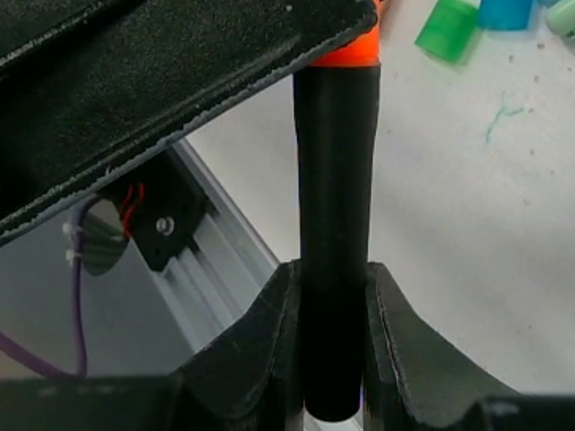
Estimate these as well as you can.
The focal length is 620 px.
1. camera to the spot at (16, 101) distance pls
4.1 inches
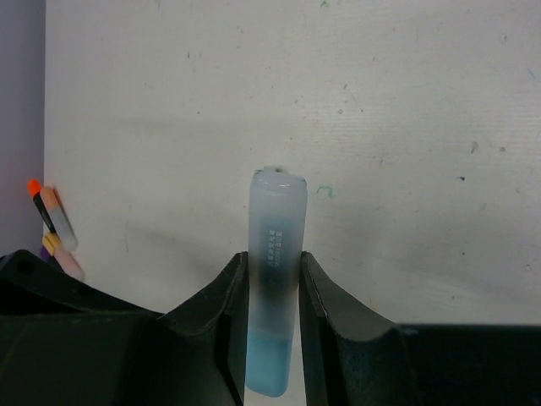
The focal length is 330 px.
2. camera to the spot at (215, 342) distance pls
2.5 inches
